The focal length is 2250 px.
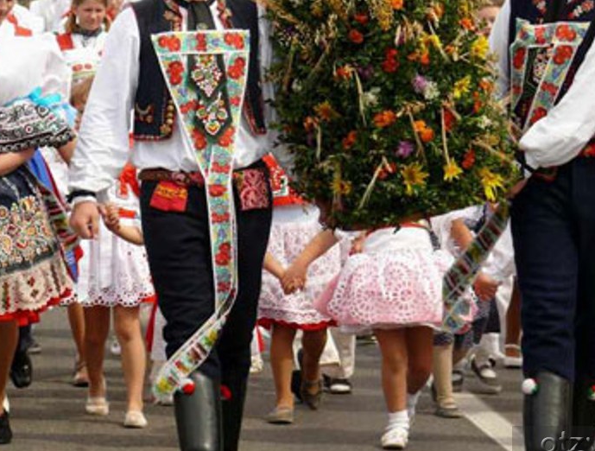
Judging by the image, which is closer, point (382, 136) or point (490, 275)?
point (382, 136)

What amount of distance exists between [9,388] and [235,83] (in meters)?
3.67

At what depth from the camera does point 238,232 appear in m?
8.12

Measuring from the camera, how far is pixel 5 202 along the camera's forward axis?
8235mm

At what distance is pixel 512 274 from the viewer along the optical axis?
11.1 meters

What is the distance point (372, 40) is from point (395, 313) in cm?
199

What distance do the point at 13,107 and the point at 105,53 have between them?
1.43 feet

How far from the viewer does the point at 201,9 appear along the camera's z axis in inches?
321

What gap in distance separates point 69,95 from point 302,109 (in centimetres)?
326

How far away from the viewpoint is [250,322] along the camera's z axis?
8293 mm

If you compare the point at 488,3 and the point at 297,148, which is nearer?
the point at 297,148

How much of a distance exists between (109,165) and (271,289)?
251 cm

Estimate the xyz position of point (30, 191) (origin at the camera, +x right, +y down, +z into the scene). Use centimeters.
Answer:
(-99, -13, 835)

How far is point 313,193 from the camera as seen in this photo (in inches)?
317

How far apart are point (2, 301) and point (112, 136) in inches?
28.4

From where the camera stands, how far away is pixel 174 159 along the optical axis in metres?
8.08

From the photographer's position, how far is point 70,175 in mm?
8153

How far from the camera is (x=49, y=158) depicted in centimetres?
1148

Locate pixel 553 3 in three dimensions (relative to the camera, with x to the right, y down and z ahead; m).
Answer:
(0.94, -0.81, 8.24)

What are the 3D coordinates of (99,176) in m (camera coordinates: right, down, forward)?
(-0.72, -0.18, 8.11)
